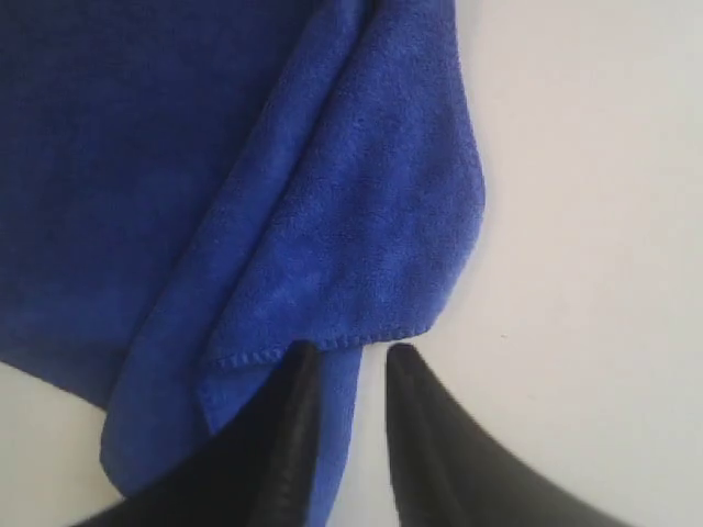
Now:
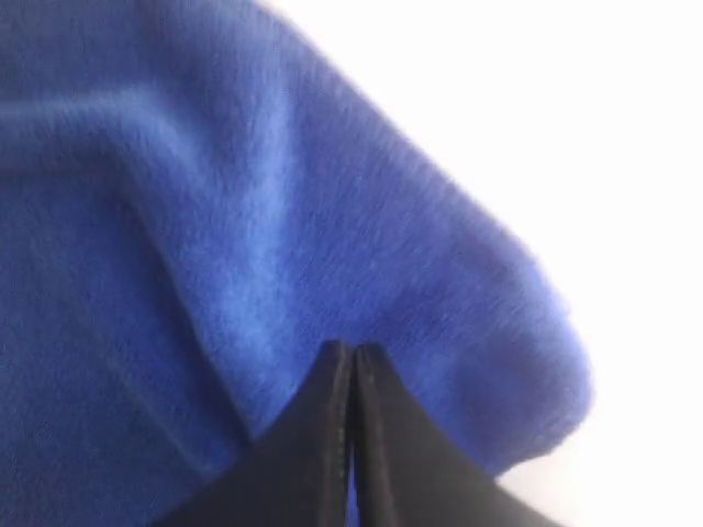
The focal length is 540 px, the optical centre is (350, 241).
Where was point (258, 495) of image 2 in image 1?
on the gripper
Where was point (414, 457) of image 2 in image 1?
on the gripper
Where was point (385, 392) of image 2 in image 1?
on the gripper
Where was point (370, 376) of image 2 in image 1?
on the gripper
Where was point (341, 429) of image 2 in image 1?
on the gripper
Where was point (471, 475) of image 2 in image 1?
on the gripper
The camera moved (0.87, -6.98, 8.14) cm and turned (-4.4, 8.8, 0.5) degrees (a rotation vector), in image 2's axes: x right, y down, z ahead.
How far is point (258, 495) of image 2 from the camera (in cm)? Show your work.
In image 1: it moves with the camera, so can't triangulate
Estimated depth ≈ 6.4 cm
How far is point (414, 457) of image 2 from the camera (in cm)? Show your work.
In image 1: it moves with the camera, so can't triangulate
Estimated depth ≈ 7.4 cm
